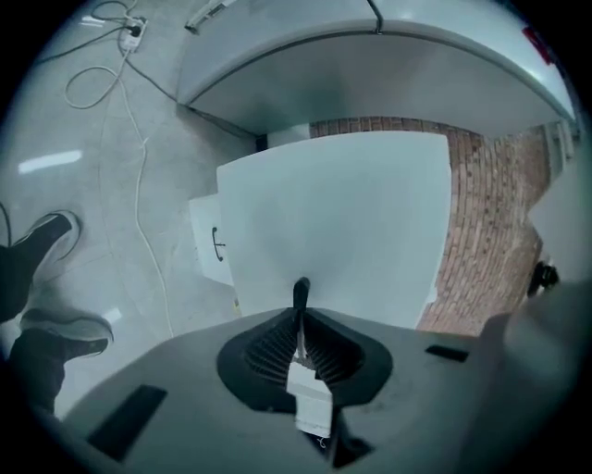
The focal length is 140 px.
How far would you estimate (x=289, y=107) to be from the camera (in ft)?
1.663

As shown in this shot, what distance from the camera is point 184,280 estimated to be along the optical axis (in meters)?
0.467

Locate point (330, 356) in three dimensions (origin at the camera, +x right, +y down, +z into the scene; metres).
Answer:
(0.021, 0.075, 0.070)

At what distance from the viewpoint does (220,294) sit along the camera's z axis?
2.077 feet

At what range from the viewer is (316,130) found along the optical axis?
70.9cm

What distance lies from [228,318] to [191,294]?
28.2cm

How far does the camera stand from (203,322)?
21.12 inches

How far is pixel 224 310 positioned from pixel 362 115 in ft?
4.144

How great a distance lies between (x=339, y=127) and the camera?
66.4 cm

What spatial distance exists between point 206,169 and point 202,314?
2.203 feet

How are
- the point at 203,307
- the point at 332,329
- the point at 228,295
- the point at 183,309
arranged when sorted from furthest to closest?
the point at 228,295
the point at 203,307
the point at 183,309
the point at 332,329

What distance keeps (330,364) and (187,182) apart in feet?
2.239

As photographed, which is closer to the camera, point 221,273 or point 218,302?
point 221,273

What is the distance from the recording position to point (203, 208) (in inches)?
16.94

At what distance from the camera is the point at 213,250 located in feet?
1.522

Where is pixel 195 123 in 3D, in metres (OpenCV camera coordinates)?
(-0.449, -0.500, 0.427)

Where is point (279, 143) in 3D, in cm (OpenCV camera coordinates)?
(-11.2, -58.3, 77.4)

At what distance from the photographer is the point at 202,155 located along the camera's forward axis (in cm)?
49.7

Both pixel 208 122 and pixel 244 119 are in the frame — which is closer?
pixel 208 122

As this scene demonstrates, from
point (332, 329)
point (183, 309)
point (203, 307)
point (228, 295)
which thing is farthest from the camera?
point (228, 295)

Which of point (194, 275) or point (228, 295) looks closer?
point (194, 275)

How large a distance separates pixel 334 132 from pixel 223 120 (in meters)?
0.604

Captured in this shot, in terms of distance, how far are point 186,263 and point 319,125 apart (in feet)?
3.262
